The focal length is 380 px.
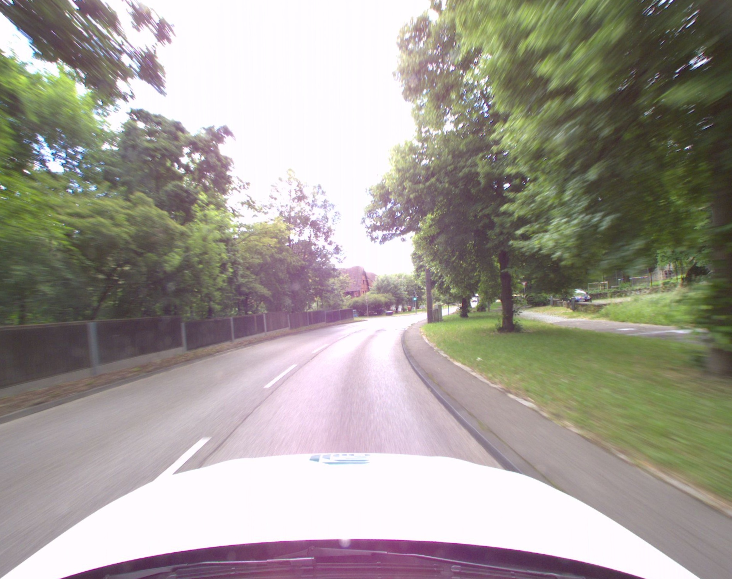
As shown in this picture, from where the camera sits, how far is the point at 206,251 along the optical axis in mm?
11632

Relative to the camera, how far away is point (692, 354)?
6.24m

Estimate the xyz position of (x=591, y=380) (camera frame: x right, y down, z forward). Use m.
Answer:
(3.49, 1.41, 6.13)

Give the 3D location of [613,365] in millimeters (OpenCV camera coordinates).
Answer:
(4456, 1380, 7169)

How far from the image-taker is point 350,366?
1006 centimetres

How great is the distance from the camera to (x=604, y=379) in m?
6.00

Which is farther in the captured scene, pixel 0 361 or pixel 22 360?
pixel 22 360

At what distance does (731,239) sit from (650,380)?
219cm

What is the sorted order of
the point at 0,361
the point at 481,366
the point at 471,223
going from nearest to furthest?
the point at 0,361 < the point at 481,366 < the point at 471,223

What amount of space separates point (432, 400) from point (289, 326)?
18089 mm

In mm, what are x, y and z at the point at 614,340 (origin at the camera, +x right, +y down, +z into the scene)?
(6794, 1409, 10928)

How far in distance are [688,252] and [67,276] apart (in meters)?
12.0

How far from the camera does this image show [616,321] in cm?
1856

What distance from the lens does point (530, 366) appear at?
301 inches

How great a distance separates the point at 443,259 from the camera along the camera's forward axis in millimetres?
18481

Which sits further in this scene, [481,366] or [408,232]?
[408,232]

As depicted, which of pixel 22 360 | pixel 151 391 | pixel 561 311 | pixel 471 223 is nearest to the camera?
pixel 22 360

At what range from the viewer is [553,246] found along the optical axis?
307 inches

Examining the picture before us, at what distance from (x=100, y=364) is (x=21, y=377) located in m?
1.98

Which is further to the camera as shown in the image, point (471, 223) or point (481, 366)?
point (471, 223)

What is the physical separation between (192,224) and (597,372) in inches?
497

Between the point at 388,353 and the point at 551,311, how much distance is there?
2172cm

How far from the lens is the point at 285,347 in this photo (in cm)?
1538
